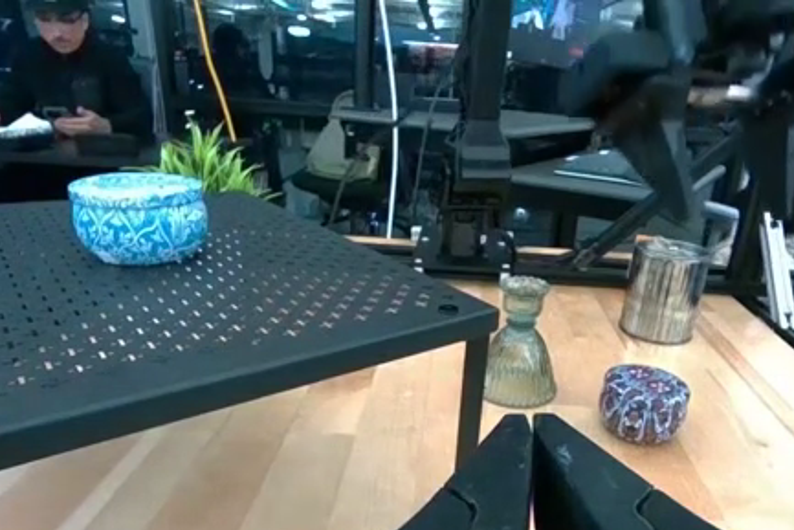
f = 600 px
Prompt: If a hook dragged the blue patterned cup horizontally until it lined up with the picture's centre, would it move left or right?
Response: right

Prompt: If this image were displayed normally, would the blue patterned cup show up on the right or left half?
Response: left

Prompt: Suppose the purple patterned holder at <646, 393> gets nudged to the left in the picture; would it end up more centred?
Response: yes

